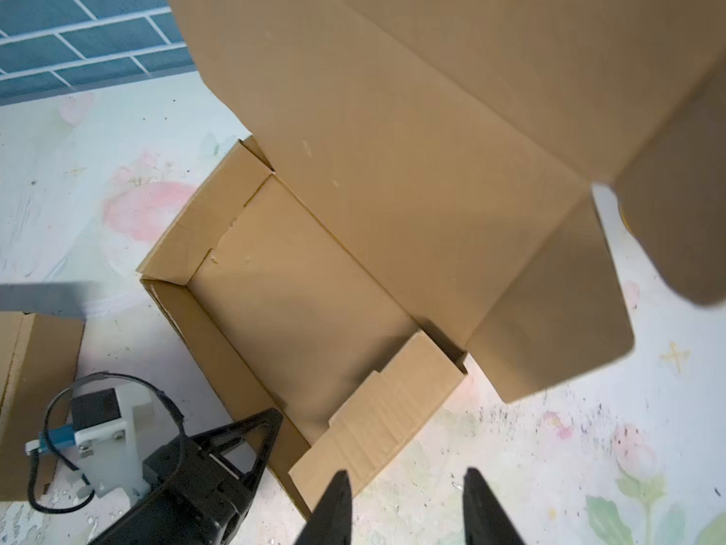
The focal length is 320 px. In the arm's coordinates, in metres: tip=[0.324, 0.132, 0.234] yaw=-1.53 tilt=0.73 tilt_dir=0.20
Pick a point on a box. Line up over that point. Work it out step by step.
Box: pixel (440, 122)
Going straight down, the gripper lands at: (433, 418)
Offset right in the image ≈ 0.016 m
Offset up in the image ≈ 0.097 m
Image right, in the arm's axes = (cos(yaw), sin(yaw)) = (cos(-1.53), sin(-1.53)) = (0.041, -0.999)
Image up, in the arm's axes = (-sin(yaw), cos(yaw)) = (0.999, 0.041)
Move = offset right × image right + offset up × image up = 0.016 × (0.041, -0.999) + 0.097 × (0.999, 0.041) = (0.098, -0.012) m
New position = tip + move = (0.324, 0.132) + (0.098, -0.012) = (0.422, 0.120) m
Distance to move = √(0.098² + (-0.012)²) = 0.099 m
Already lined up (within 0.02 m)? 0.099 ≥ 0.02, so no
